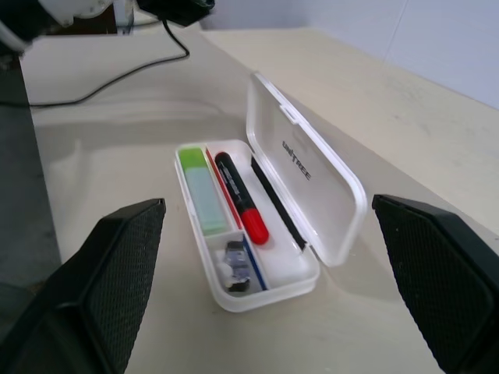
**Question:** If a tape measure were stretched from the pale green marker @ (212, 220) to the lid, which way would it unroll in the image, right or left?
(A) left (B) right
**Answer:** B

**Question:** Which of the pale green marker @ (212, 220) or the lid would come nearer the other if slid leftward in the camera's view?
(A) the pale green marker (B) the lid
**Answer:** B

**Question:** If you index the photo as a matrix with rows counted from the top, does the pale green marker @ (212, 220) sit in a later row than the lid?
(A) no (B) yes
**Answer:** B

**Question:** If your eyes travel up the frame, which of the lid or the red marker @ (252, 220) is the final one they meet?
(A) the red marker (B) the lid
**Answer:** B

